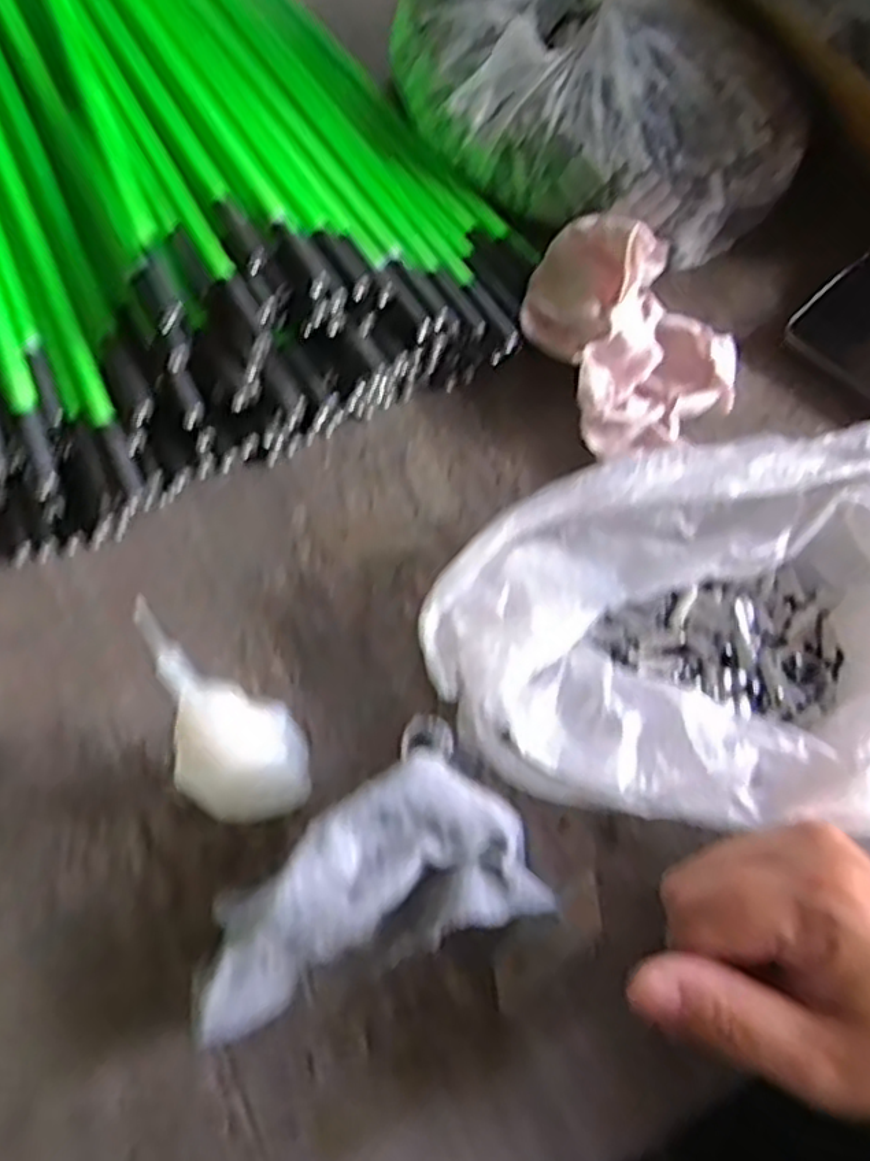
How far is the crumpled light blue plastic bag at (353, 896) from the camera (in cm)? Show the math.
Edge pixels: (193, 1027), (546, 885)
Physical size ≈ 12.1 cm
Size in pixels = √((546 − 193)² + (1027 − 885)²) = 380 px
Focal length ≈ 890 px
Depth = focal length × physical size / size in pixels = 890 × 12.1 / 380 = 28.3 cm
